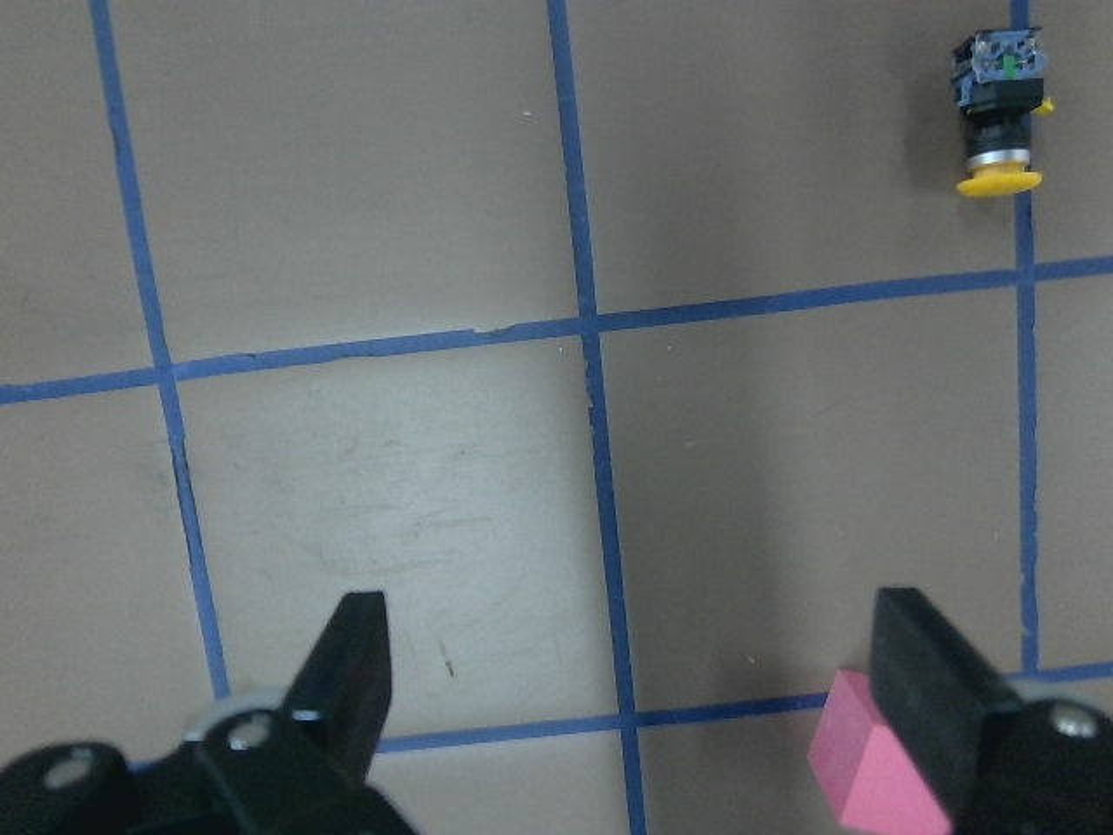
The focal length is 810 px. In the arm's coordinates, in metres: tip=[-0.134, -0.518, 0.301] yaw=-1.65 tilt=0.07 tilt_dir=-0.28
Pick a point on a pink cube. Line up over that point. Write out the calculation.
Pink cube: pixel (875, 790)
Where the gripper would land: (596, 409)
Offset right in the image ≈ 0.143 m
Offset up in the image ≈ -0.198 m
Image right, in the arm's axes = (cos(yaw), sin(yaw)) = (cos(-1.65), sin(-1.65)) = (-0.079, -0.997)
Image up, in the arm's axes = (-sin(yaw), cos(yaw)) = (0.997, -0.079)
Move = offset right × image right + offset up × image up = 0.143 × (-0.079, -0.997) + (-0.198) × (0.997, -0.079) = (-0.209, -0.127) m
Goal = tip + move = (-0.134, -0.518) + (-0.209, -0.127) = (-0.343, -0.645) m
Distance to move = √((-0.209)² + (-0.127)²) = 0.245 m
Already lined up (within 0.02 m)? 0.245 ≥ 0.02, so no
